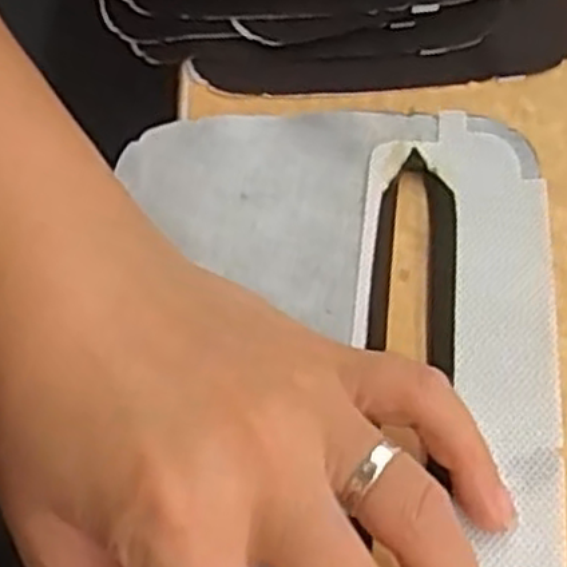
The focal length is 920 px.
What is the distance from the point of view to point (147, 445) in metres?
0.19

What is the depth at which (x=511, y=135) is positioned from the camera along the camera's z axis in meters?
0.26

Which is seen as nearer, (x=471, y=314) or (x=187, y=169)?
(x=471, y=314)

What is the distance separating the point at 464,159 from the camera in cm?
26.0

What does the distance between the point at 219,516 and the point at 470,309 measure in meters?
0.09

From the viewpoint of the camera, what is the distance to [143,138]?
28.7cm

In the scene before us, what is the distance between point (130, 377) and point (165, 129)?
0.11 metres

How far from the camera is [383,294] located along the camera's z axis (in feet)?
0.83

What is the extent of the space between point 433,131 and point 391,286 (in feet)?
0.16

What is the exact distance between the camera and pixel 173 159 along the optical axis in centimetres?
27.9

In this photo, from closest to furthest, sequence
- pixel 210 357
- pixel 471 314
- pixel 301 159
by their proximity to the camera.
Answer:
pixel 210 357
pixel 471 314
pixel 301 159

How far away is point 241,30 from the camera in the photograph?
0.29m

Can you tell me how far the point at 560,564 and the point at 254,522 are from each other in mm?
77

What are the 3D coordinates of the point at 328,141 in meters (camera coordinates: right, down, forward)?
(0.013, -0.042, 0.273)

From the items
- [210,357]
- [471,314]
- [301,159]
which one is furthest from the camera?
[301,159]

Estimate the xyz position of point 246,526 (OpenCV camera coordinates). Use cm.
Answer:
(-0.6, 4.6, 19.0)

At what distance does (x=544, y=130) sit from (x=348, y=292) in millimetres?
78

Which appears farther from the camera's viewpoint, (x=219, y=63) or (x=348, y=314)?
(x=219, y=63)

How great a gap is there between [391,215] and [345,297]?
27 millimetres

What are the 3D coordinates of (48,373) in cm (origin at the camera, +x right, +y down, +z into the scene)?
(-4.9, 1.8, 20.9)

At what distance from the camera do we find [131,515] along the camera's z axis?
0.19 meters

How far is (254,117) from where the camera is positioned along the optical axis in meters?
0.28
